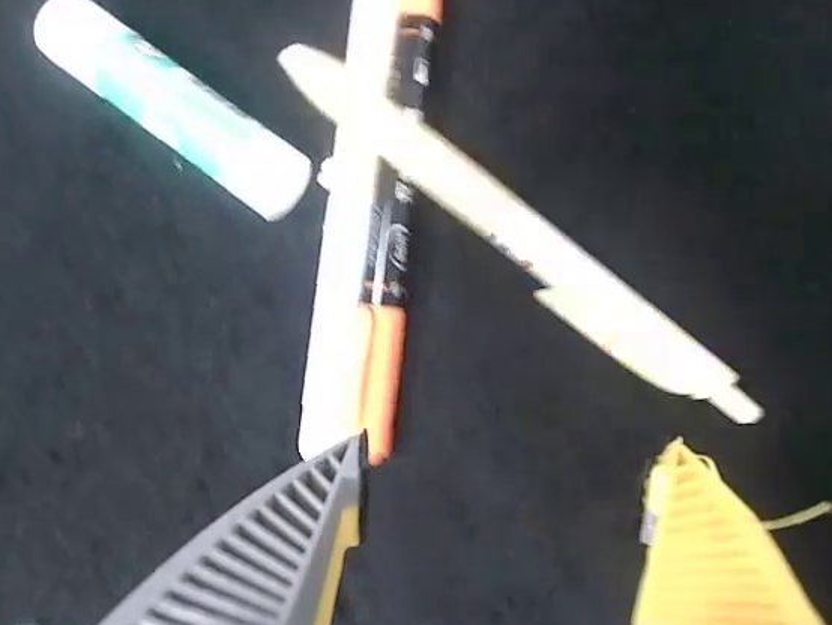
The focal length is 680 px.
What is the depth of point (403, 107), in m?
0.19
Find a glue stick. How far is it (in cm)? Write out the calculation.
Location: (165, 105)
Endpoints: (40, 7), (299, 198)
Size in pixels = √((299 − 40)² + (198 − 7)²) = 322 px
True size ≈ 9.6 cm
Distance = focal length × true size / size in pixels = 680 × 9.6 / 322 = 20.3 cm
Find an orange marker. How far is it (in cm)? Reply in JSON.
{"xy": [376, 226], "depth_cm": 18.8}
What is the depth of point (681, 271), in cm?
17.9
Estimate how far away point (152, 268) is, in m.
0.20
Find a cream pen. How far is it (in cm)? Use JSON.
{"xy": [539, 256], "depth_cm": 18.5}
